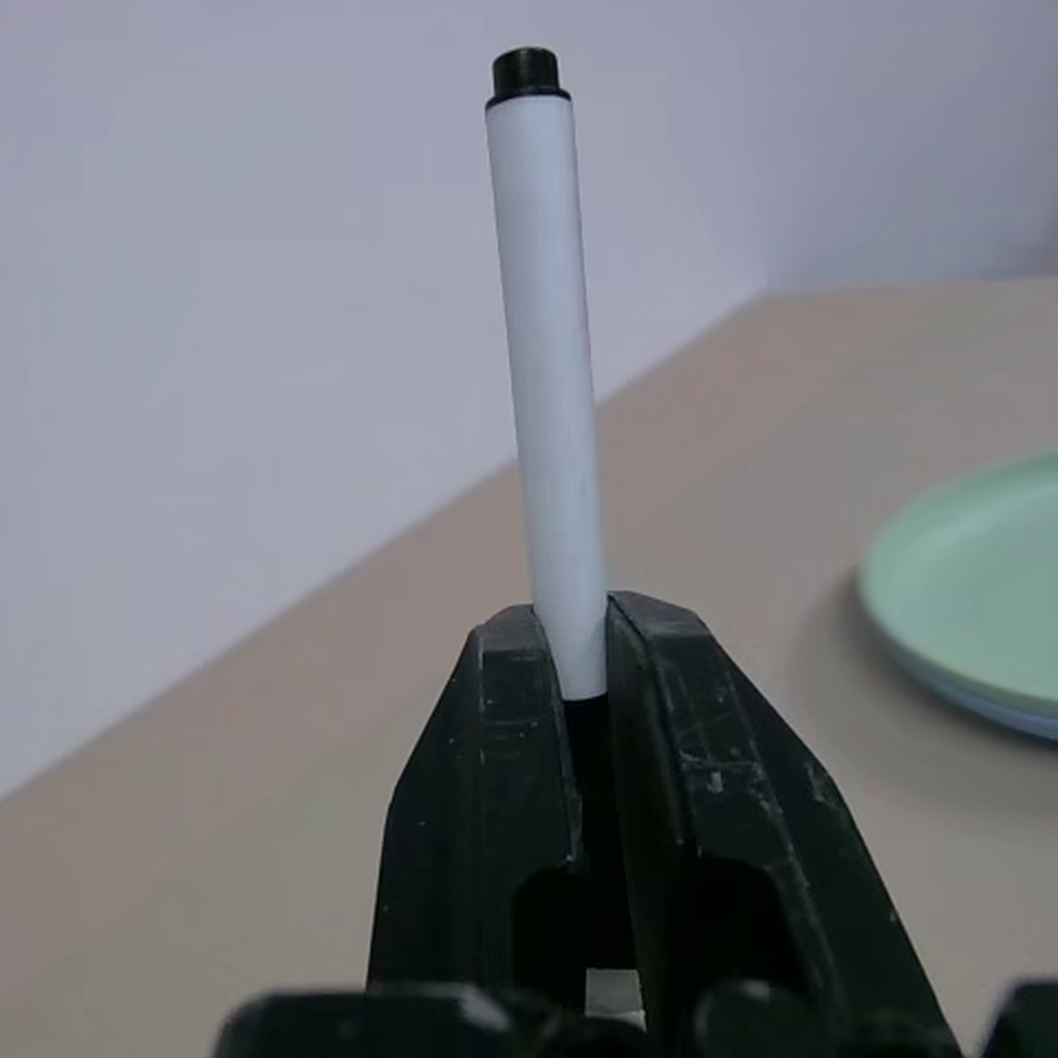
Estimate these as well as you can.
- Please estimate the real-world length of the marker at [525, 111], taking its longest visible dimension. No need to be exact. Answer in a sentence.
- In real life, the marker at [525, 111] is about 65 mm long.
